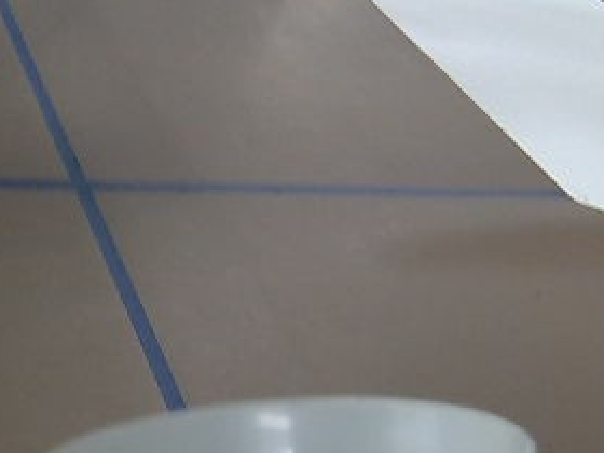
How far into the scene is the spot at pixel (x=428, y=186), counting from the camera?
761 millimetres.

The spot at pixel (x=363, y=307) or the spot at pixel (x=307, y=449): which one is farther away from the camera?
The spot at pixel (x=363, y=307).

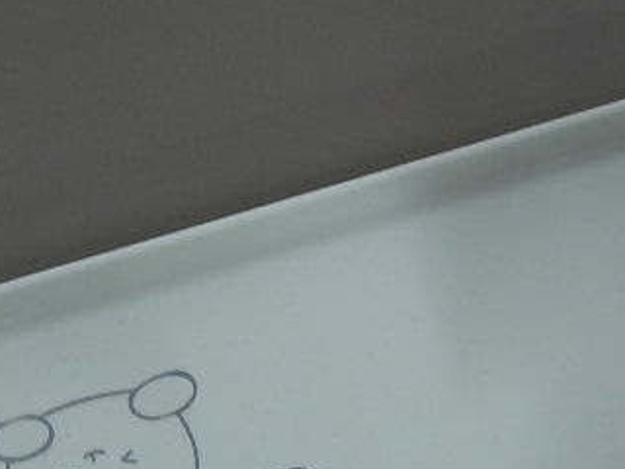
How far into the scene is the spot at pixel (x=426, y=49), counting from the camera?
269 millimetres.

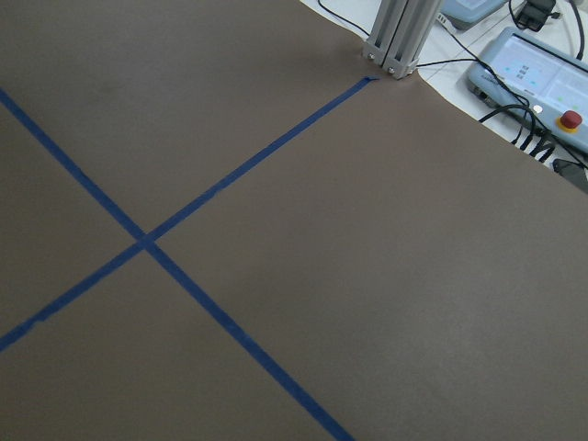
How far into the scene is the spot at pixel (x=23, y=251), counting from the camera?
352 millimetres.

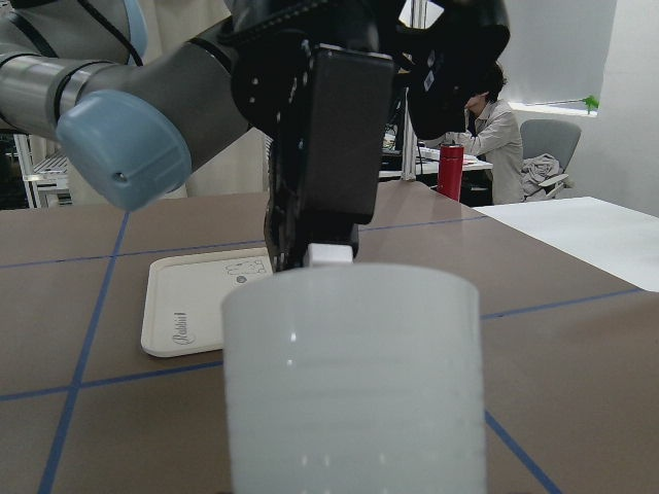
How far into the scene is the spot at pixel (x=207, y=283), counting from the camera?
759 millimetres.

